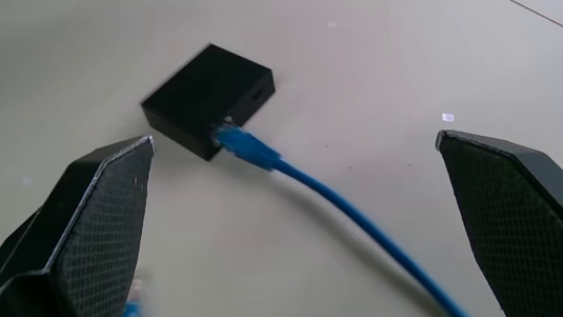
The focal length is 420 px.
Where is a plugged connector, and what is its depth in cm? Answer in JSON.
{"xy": [232, 137], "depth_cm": 19.2}
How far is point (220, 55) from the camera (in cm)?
22.6
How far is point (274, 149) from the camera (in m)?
0.203
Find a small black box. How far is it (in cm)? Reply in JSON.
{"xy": [220, 84], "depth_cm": 21.1}
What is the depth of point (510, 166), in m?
0.074
